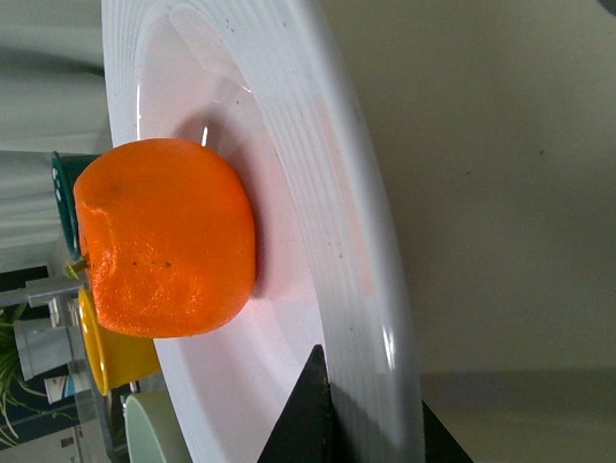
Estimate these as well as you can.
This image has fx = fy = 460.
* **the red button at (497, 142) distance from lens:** can't see any red button
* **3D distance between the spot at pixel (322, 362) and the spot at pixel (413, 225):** 43 millimeters
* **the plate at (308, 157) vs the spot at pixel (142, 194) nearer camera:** the plate at (308, 157)
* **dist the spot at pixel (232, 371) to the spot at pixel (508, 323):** 127 millimeters
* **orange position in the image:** (164, 255)
